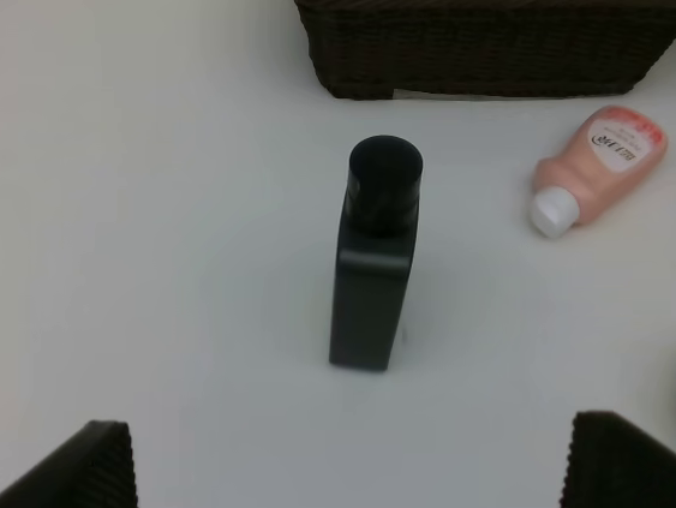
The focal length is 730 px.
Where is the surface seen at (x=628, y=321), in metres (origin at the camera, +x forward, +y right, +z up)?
(0.433, 0.171, -0.040)

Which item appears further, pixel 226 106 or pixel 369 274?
pixel 226 106

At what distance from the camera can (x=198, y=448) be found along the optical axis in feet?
1.22

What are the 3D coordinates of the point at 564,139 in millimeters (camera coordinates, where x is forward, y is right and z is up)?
(523, 161, 81)

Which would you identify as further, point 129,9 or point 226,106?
point 129,9

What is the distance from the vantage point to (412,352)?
1.350ft

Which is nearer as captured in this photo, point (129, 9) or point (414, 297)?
point (414, 297)

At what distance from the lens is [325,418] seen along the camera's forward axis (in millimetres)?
384

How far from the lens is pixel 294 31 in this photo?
1.887 ft

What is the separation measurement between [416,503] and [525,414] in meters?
0.08

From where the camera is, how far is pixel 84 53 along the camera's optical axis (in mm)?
545

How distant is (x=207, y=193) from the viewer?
18.61 inches

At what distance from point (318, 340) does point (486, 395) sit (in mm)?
97

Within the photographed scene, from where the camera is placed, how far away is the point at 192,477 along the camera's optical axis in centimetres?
36.2

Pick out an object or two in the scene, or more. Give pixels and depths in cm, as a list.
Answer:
- dark green pump bottle (374, 281): 32.2 cm
- dark basket (482, 53): 49.7 cm
- pink tube (600, 162): 46.7 cm

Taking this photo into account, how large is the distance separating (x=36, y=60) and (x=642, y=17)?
42.0 centimetres

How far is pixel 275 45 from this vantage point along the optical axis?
56.4cm

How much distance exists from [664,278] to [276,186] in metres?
0.25
